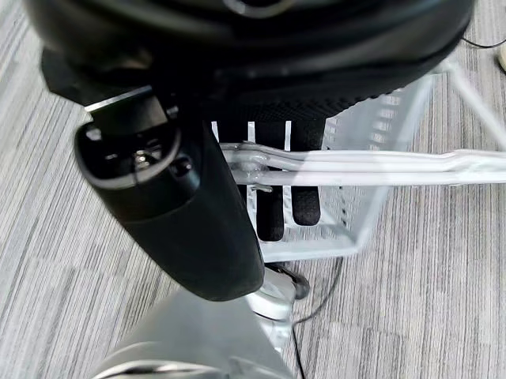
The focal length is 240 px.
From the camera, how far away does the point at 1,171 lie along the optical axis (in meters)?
0.65

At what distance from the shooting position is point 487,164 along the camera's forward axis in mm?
120

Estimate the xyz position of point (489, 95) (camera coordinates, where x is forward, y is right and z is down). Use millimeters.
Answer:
(773, 774, -331)

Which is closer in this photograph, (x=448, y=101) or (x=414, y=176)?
(x=414, y=176)

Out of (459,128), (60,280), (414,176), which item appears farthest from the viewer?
(459,128)

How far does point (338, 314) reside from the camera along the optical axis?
23.60 inches

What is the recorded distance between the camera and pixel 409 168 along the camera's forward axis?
0.10 meters

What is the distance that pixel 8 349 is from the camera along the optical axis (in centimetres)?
54.9

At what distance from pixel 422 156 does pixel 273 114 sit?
0.275 feet

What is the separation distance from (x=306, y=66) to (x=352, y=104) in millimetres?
23

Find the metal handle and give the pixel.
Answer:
(371, 167)

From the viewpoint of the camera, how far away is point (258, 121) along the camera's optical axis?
0.07m

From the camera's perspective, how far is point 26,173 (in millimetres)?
653

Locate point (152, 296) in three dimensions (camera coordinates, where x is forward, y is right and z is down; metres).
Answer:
(0.586, -0.246, 0.248)

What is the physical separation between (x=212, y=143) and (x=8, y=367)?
2.802 feet

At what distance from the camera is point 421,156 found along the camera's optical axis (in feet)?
0.36

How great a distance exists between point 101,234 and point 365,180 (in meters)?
0.69
